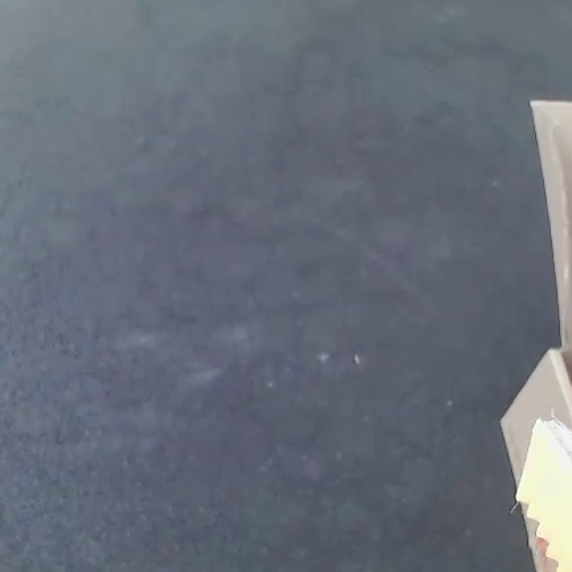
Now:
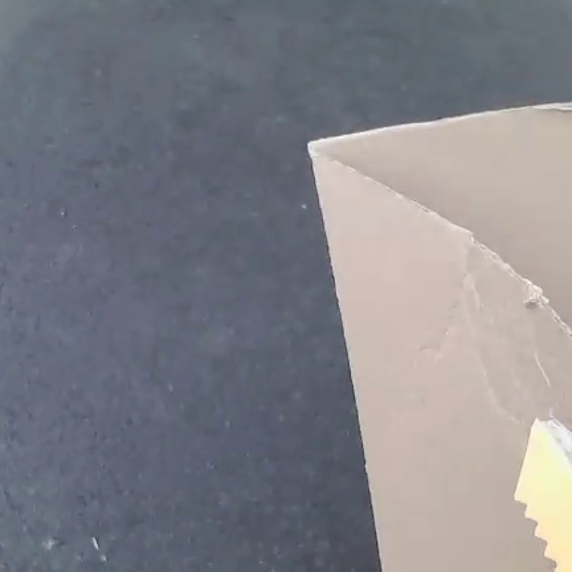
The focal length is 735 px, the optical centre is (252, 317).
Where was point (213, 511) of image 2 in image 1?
[436, 348]
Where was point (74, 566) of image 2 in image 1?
[340, 371]
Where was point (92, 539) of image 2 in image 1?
[354, 356]
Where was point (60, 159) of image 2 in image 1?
[333, 130]
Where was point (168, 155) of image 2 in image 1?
[408, 140]
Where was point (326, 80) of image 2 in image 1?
[508, 112]
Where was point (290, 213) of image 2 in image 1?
[486, 187]
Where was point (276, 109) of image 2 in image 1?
[476, 124]
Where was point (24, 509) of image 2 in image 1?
[307, 332]
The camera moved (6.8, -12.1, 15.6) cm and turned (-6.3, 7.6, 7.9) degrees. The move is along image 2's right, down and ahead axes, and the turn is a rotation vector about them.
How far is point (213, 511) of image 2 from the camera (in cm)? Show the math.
Match in image 1: (436, 348)
Lens distortion: too large to triangulate
Depth by eye ~ 29.0 cm
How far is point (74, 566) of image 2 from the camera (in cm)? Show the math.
Match in image 1: (340, 371)
Lens distortion: too large to triangulate
Depth by eye ~ 27.6 cm
